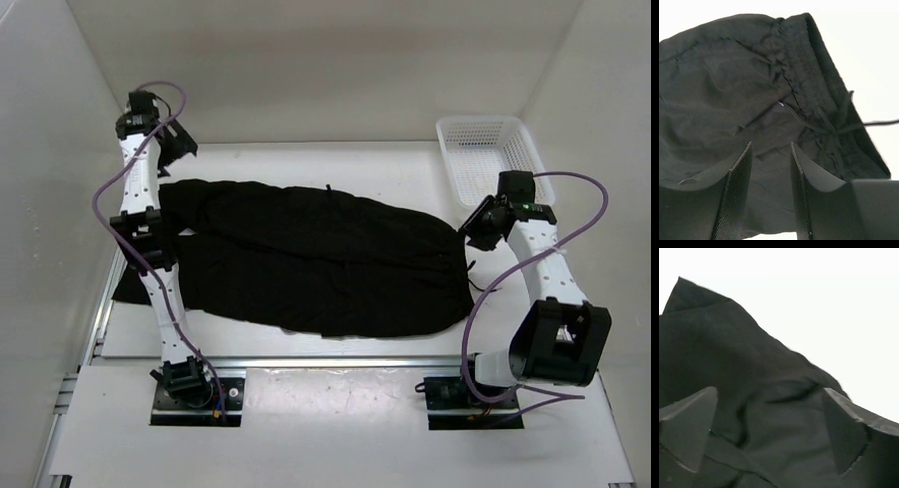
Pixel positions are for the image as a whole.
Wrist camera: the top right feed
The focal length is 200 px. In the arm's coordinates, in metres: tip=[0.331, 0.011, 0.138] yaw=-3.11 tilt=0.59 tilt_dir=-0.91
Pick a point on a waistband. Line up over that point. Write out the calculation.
Waistband: pixel (798, 60)
Where the gripper would land: (804, 104)
Error right in the picture ≈ -0.010 m
Error up in the picture ≈ 0.051 m
Picture right, in the arm's axes = (cos(yaw), sin(yaw)) = (cos(-3.11), sin(-3.11)) = (-1.000, -0.032)
Picture up, in the arm's axes = (-sin(yaw), cos(yaw)) = (0.032, -1.000)
Move = error right × picture right + error up × picture up = -0.010 × (-1.000, -0.032) + 0.051 × (0.032, -1.000) = (0.012, -0.051) m
Target = tip + move = (0.331, 0.011) + (0.012, -0.051) = (0.343, -0.040) m
Length of the move = √(0.012² + (-0.051)²) = 0.052 m
Lined up before the move (within 0.02 m)? 0.052 ≥ 0.02, so no
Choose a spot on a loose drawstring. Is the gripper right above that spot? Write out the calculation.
Loose drawstring: pixel (888, 122)
Where the gripper would land: (804, 104)
Error right in the picture ≈ 0.098 m
Error up in the picture ≈ -0.019 m
Picture right, in the arm's axes = (cos(yaw), sin(yaw)) = (cos(-3.11), sin(-3.11)) = (-1.000, -0.032)
Picture up, in the arm's axes = (-sin(yaw), cos(yaw)) = (0.032, -1.000)
Move = error right × picture right + error up × picture up = 0.098 × (-1.000, -0.032) + (-0.019) × (0.032, -1.000) = (-0.099, 0.016) m
Target = tip + move = (0.331, 0.011) + (-0.099, 0.016) = (0.232, 0.027) m
Length of the move = √((-0.099)² + 0.016²) = 0.100 m
Lined up (within 0.02 m)? 0.100 ≥ 0.02, so no
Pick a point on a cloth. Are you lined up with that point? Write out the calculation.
Cloth: pixel (719, 74)
Where the gripper would land: (804, 104)
Error right in the picture ≈ -0.115 m
Error up in the picture ≈ 0.029 m
Picture right, in the arm's axes = (cos(yaw), sin(yaw)) = (cos(-3.11), sin(-3.11)) = (-1.000, -0.032)
Picture up, in the arm's axes = (-sin(yaw), cos(yaw)) = (0.032, -1.000)
Move = error right × picture right + error up × picture up = -0.115 × (-1.000, -0.032) + 0.029 × (0.032, -1.000) = (0.116, -0.025) m
Target = tip + move = (0.331, 0.011) + (0.116, -0.025) = (0.447, -0.014) m
Length of the move = √(0.116² + (-0.025)²) = 0.119 m
Lined up (within 0.02 m)? 0.119 ≥ 0.02, so no
